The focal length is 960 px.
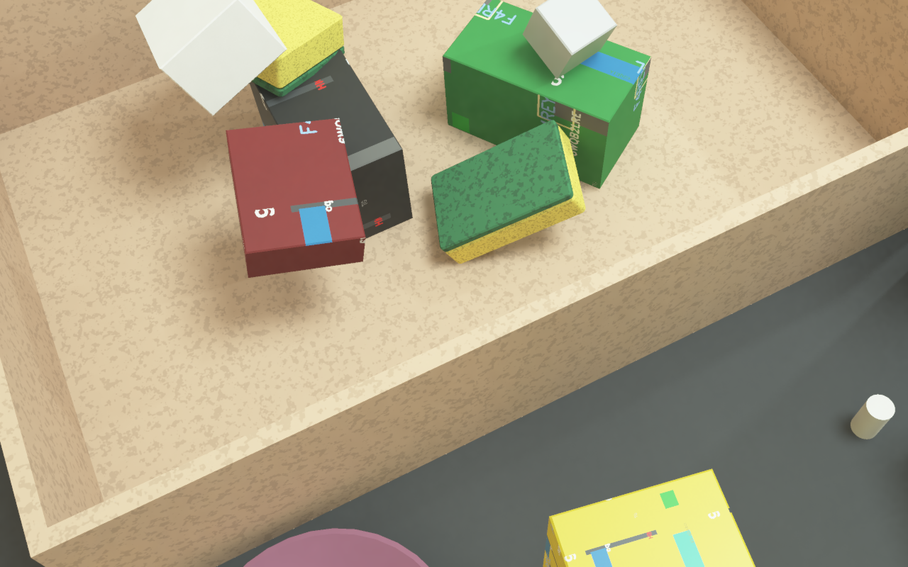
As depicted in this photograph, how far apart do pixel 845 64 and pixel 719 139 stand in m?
0.102

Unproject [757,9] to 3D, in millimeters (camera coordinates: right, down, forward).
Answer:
(240, -217, 756)

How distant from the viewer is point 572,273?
646mm

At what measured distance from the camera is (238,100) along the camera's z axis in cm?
74.1

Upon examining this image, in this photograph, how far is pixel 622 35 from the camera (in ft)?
2.484

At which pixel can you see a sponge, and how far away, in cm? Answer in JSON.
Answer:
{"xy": [506, 193], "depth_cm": 62.5}

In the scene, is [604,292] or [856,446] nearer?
[604,292]

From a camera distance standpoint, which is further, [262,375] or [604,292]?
[262,375]

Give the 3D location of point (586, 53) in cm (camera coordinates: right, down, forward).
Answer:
(8.7, -15.1, 62.7)

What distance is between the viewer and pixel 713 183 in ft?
2.228

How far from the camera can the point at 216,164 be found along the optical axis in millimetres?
710

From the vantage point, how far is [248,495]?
1.649 ft

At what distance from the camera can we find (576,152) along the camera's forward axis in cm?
66.2

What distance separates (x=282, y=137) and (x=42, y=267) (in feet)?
0.731

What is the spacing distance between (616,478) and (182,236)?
13.47 inches

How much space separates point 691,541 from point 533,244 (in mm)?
330

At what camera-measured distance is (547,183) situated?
611 millimetres

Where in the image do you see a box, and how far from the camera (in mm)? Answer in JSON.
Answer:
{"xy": [295, 197], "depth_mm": 555}
